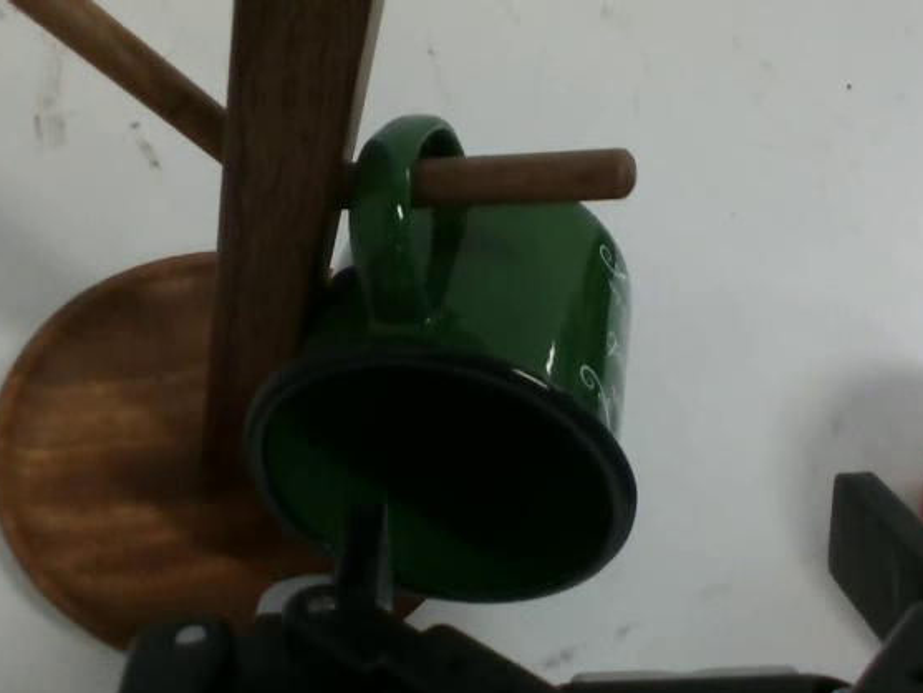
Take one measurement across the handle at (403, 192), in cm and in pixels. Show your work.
Real span ≈ 5.0 cm
Edge pixels: (386, 326), (414, 117)
Apparent span = √((414 − 386)² + (326 − 117)²) = 211 px
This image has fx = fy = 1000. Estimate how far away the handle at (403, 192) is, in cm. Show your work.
Depth = focal length × real span ÷ apparent span = 1000 × 5.0 ÷ 211 = 23.7 cm
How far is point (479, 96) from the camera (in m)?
0.45
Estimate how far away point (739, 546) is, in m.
0.36
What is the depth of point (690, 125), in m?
0.48
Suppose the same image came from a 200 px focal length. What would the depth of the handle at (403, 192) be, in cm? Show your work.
Depth = focal length × real span ÷ apparent span = 200 × 5.0 ÷ 211 = 4.7 cm
